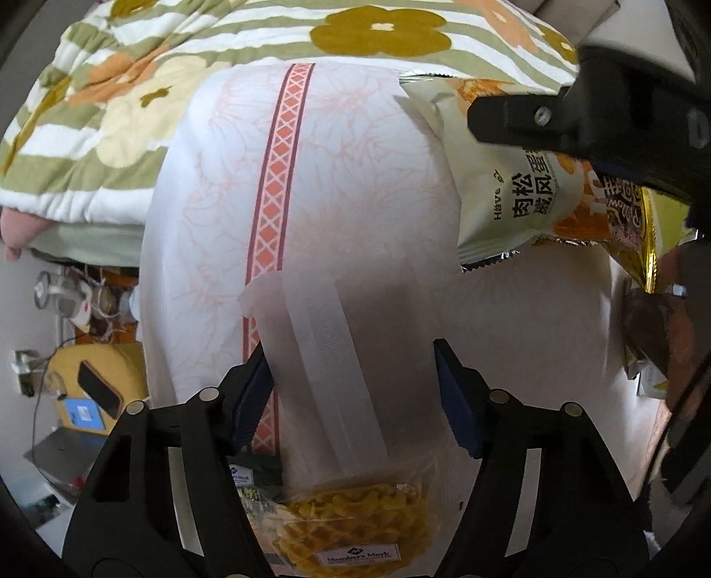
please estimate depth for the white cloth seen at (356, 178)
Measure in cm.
~14.1 cm

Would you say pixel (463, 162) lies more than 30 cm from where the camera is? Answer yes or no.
no

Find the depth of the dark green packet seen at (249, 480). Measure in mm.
~104 mm

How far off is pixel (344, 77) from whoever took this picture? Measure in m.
~0.154 m

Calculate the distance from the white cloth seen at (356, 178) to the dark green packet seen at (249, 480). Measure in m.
~0.173 m

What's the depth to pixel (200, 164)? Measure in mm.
~133 mm

